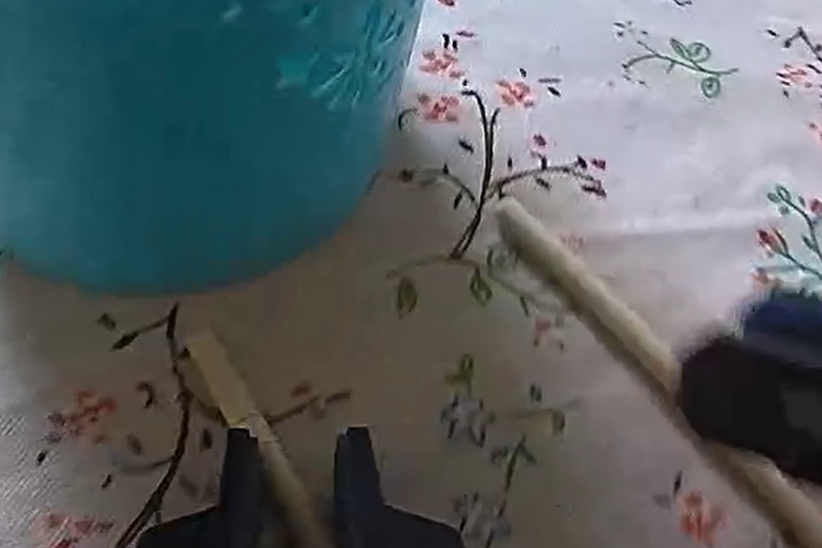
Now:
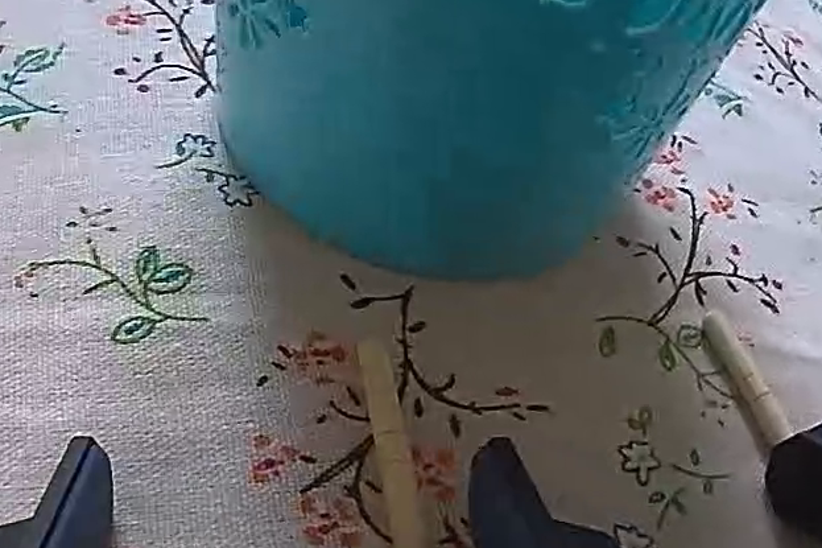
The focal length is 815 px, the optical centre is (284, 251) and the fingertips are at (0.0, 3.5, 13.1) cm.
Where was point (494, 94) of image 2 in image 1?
[142, 98]
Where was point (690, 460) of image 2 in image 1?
[530, 398]
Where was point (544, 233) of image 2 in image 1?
[289, 206]
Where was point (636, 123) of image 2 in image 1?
[338, 66]
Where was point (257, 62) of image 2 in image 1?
out of view
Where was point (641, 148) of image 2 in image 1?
[365, 84]
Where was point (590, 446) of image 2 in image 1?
[408, 420]
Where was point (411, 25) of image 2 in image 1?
[26, 64]
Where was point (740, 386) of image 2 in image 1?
[575, 293]
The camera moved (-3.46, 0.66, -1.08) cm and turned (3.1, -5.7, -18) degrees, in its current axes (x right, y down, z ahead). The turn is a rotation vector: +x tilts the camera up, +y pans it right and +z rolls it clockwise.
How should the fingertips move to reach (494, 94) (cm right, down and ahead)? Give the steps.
Match in image 1: (142, 98)
Lens distortion: small
With the camera's turn undone = (142, 98) rotated by (-3.1, 5.7, 18) degrees = (270, 121)
Parallax in x = 270 - 494 = -224 px
Pixels from centre = 270 - 284 = -14 px
Depth = (focal length * move right - pixels from centre * move ahead) / parallax = (815 * (-3.46) - (-14) * (-1.08)) / (-224) = (-2819.9 - 15.12) / (-224) = -2835.02 / (-224) = 12.7 cm
Right of the camera = (x - centre x) * depth / focal length = (494 - 284) * 12.7 / 815 = 3.3 cm
Down from the camera = (y - centre y) * depth / focal length = (94 - 251) * 12.7 / 815 = -2.4 cm
Offset = (right, down, depth) - fingertips = (3.3, -2.4, 12.7) - (0.0, 3.5, 13.1) = (3.3, -5.9, -0.4) cm
Between the fingers? no
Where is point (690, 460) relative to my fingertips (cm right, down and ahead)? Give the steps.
Match in image 1: (530, 398)
Lens distortion: too large to triangulate
Depth ~ 14.3 cm
Right of the camera ~ 8.0 cm
Down from the camera ~ 4.1 cm
Offset = (right, down, depth) - fingertips = (8.0, 4.1, 14.3) - (0.0, 3.5, 13.1) = (8.0, 0.6, 1.2) cm
Between the fingers? no
